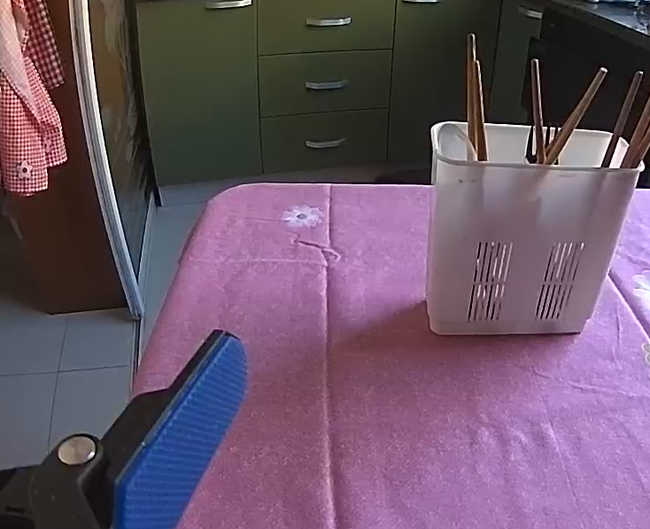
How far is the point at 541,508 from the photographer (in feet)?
0.97

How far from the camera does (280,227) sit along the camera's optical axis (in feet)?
1.83

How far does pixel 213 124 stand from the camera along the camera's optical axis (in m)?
1.84

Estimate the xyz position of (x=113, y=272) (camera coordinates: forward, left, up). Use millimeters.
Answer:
(1425, 586, -36)

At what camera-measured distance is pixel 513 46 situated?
1.69 metres

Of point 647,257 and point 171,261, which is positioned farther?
point 171,261

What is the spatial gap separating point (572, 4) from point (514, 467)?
1.45m

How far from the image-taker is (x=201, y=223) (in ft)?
1.87

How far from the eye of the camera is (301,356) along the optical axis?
41.8 centimetres

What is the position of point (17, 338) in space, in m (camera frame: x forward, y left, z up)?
(1.431, 0.930, -0.242)

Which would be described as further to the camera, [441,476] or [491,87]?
[491,87]

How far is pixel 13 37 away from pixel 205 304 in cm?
87.4

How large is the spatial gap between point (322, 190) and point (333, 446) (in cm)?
33.7

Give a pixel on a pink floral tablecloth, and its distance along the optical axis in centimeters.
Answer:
(467,495), 31.2 centimeters

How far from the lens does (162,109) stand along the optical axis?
176.6cm

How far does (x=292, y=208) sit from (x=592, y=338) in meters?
0.34

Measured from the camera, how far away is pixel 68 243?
4.418ft

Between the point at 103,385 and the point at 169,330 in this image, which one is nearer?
the point at 169,330
